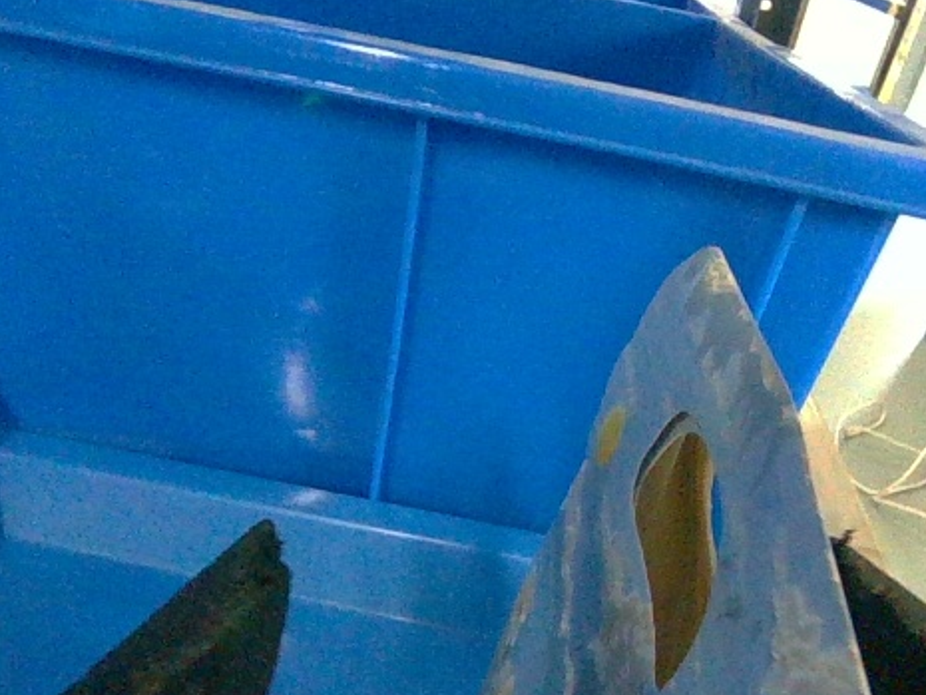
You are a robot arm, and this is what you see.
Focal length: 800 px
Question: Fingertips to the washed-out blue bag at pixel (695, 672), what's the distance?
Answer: Roughly 2.3 cm.

